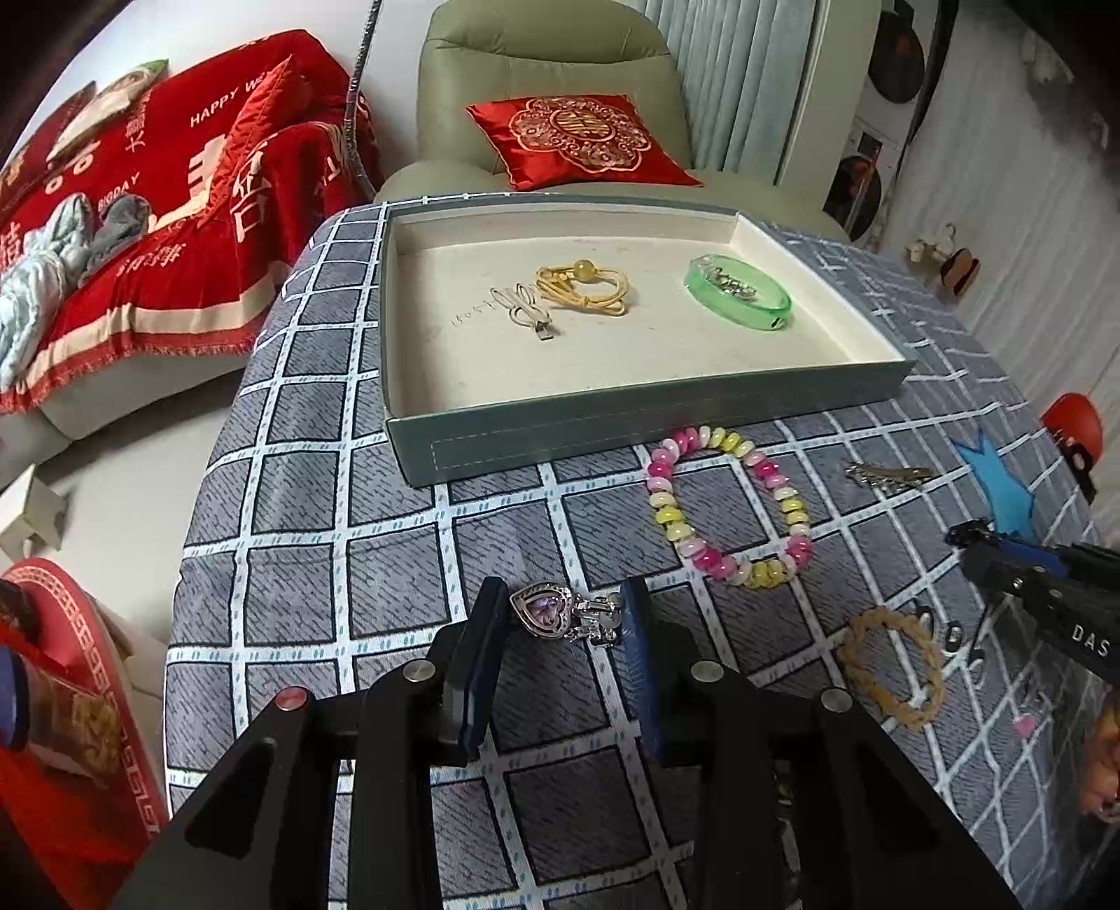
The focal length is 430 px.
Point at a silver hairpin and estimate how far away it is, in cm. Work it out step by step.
Location: (546, 607)
Opposite edges: (562, 638), (568, 587)
Size in pixels = sqrt((568 - 562)**2 + (638 - 587)**2) = 51 px
Actual size ~ 1.6 cm
Depth = focal length * actual size / size in pixels = 430 * 1.6 / 51 = 13.5 cm
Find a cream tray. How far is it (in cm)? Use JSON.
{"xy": [550, 400], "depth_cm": 13.3}
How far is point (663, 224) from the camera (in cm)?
29.8
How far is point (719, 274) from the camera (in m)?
0.252
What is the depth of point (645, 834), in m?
0.088
